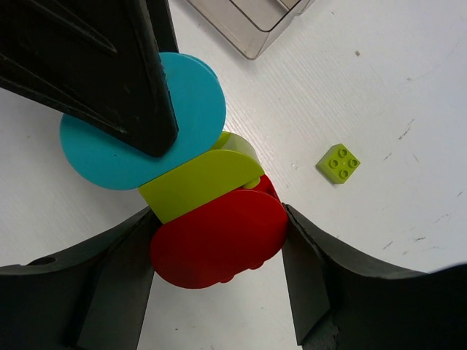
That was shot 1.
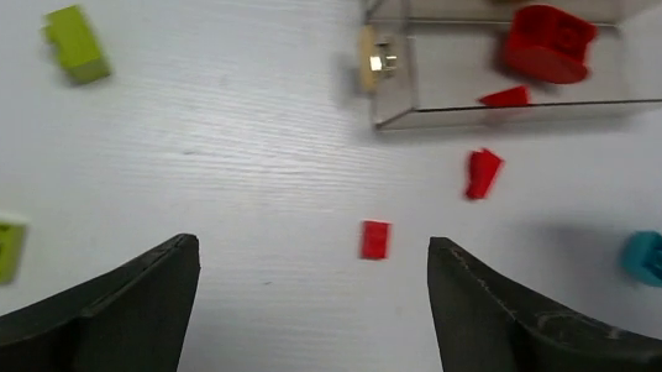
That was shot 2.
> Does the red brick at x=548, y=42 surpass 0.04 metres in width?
yes
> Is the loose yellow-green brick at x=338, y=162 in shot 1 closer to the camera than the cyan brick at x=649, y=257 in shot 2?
yes
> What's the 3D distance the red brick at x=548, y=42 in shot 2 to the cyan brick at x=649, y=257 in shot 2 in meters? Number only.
0.179
